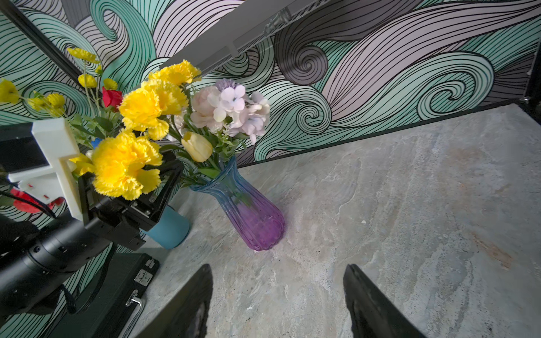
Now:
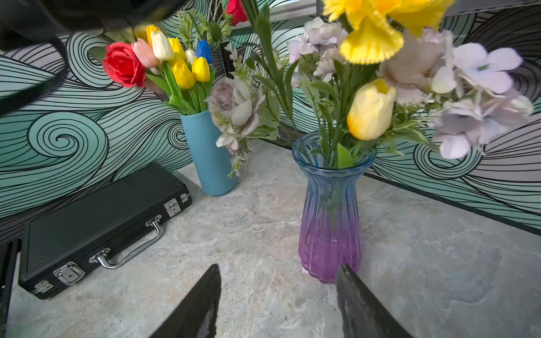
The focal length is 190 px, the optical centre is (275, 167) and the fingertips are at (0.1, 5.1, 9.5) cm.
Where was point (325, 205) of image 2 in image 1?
[231, 202]
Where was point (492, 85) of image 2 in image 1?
[239, 106]
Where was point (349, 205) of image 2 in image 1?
[249, 190]
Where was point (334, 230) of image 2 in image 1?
[259, 211]
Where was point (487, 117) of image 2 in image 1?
[249, 119]
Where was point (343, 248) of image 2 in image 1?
[271, 219]
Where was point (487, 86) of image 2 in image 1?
[236, 108]
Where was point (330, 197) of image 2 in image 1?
[233, 194]
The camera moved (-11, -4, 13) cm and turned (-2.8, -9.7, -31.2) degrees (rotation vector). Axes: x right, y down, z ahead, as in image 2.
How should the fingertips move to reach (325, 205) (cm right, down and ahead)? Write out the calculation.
Match in image 1: (231, 202)
Lens distortion: small
With the camera's turn undone = (231, 202) rotated by (2.8, 9.7, 31.2) degrees = (254, 174)
Shift in x = 254 - 325 = -71 px
Pixels from centre = 254 - 275 = -21 px
Depth = (focal length * move right - pixels from centre * move ahead) / shift = (190 * (-11) - (-21) * 13) / (-71) = (-2090 - (-273)) / (-71) = -1817 / (-71) = 25.6 cm
Right of the camera ≈ 6.8 cm
Down from the camera ≈ 4.8 cm
Offset = (right, down, depth) - fingertips = (6.8, 4.8, 25.6) - (0.1, 5.1, 9.5) = (6.7, -0.3, 16.1) cm
Is that point where the fingertips would close? no
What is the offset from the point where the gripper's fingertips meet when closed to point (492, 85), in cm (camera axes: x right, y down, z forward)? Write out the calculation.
Match in image 1: (239, 106)
Lens distortion: small
With the camera's turn undone = (239, 106) rotated by (2.8, 9.7, 31.2) degrees = (309, 95)
Shift in x = 309 - 492 = -183 px
Pixels from centre = 309 - 275 = 34 px
Depth = (focal length * move right - pixels from centre * move ahead) / shift = (190 * (-11) - 34 * 13) / (-183) = (-2090 - 442) / (-183) = -2532 / (-183) = 13.8 cm
Right of the camera ≈ 15.9 cm
Down from the camera ≈ -5.6 cm
Offset = (right, down, depth) - fingertips = (15.9, -5.6, 13.8) - (0.1, 5.1, 9.5) = (15.8, -10.7, 4.3) cm
Is that point where the fingertips would close? no
